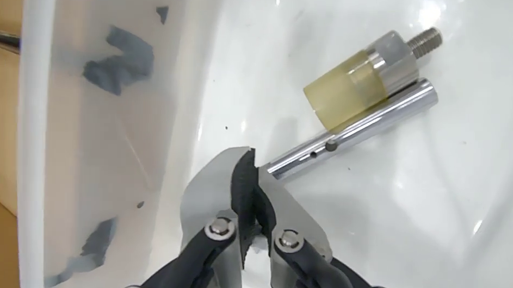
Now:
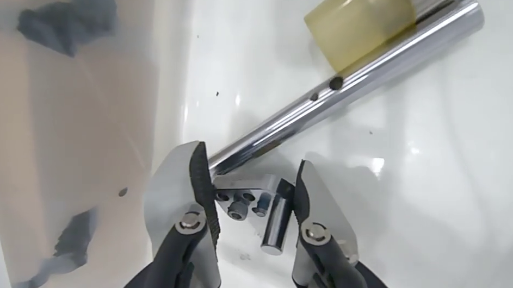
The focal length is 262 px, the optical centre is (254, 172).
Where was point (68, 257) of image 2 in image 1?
[91, 257]
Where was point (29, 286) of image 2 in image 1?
[57, 279]
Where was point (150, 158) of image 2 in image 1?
[164, 176]
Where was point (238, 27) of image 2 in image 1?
[248, 77]
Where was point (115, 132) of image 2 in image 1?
[139, 154]
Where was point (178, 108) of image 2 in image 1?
[192, 136]
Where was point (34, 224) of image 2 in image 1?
[66, 227]
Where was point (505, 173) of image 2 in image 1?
[454, 207]
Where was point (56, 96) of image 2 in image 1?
[99, 124]
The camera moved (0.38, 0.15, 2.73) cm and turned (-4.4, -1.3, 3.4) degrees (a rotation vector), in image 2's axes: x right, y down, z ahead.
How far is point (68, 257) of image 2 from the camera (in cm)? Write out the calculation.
Match in image 1: (91, 257)
Lens distortion: too large to triangulate
Depth by eye ≈ 12.9 cm
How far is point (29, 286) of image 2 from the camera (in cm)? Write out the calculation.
Match in image 1: (57, 279)
Lens distortion: too large to triangulate
Depth by eye ≈ 11.4 cm
